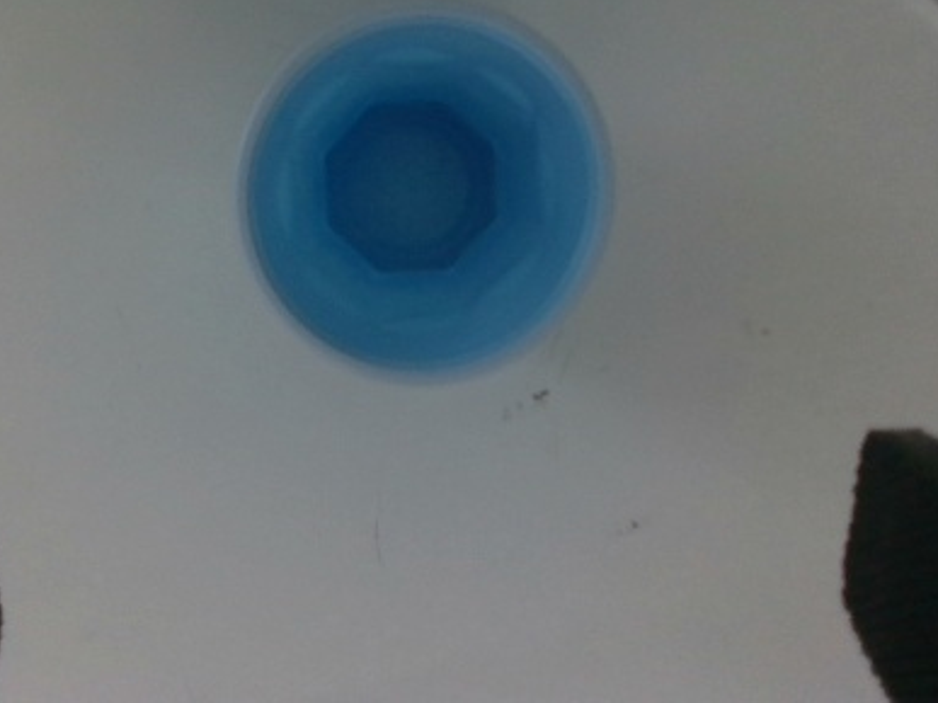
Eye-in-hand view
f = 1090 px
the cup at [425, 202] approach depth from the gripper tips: 6.4 inches
